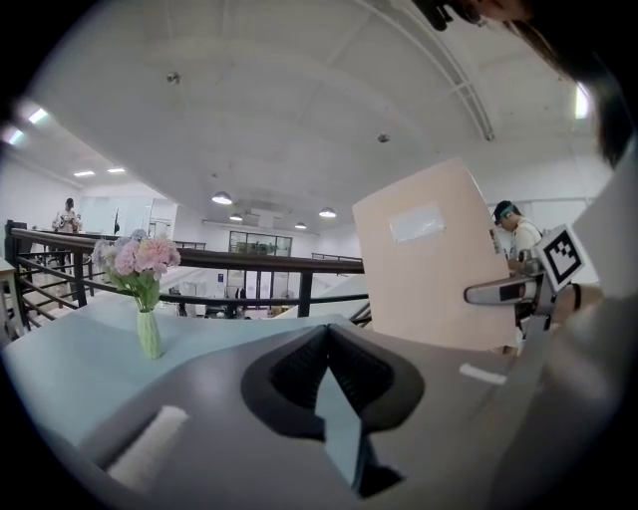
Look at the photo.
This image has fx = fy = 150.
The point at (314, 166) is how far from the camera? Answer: 3655mm
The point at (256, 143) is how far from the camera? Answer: 2769mm
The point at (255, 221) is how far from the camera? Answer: 5904mm
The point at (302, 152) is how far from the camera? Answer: 3158mm
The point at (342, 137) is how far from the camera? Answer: 2658mm
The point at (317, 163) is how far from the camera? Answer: 3537mm
